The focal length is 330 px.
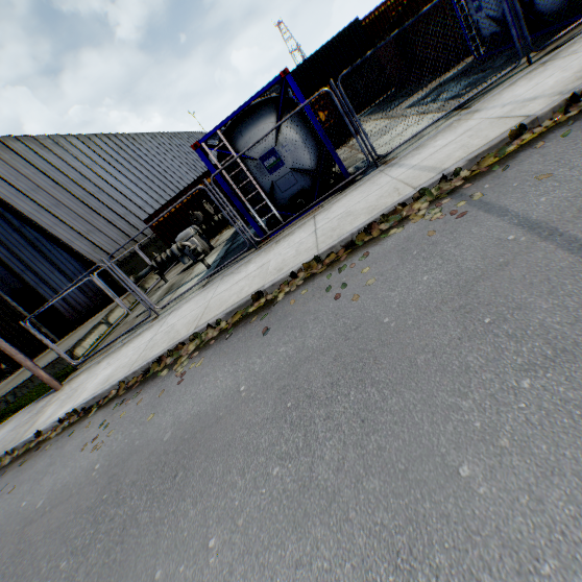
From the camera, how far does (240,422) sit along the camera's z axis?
11.6ft

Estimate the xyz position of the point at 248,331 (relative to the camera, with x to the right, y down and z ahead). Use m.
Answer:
(-0.67, 0.65, 5.44)

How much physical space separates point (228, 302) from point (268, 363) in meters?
2.76

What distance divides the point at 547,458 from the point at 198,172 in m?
44.4

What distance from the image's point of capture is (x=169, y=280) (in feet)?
52.9

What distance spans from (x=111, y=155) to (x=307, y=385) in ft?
103

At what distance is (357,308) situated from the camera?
3.92 m

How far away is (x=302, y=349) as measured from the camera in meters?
3.93

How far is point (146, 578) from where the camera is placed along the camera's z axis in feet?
8.74

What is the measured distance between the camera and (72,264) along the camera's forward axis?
736 inches

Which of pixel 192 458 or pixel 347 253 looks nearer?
pixel 192 458

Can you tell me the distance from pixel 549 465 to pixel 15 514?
7.17 meters

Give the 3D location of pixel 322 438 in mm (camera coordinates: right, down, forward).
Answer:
(261, 1181, 2667)

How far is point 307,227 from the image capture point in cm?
769

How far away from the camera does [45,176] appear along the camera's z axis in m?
20.4

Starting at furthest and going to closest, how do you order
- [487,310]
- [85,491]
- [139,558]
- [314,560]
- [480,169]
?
[480,169]
[85,491]
[139,558]
[487,310]
[314,560]

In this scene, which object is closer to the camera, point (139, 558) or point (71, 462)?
point (139, 558)

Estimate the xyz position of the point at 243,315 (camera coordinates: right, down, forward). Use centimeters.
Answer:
(-85, 45, 614)

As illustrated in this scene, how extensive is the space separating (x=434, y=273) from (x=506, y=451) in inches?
81.0

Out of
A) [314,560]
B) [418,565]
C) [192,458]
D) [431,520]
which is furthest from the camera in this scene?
[192,458]

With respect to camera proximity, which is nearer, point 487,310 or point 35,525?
point 487,310

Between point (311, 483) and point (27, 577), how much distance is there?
370 centimetres

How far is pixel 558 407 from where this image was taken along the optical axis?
1.79 m
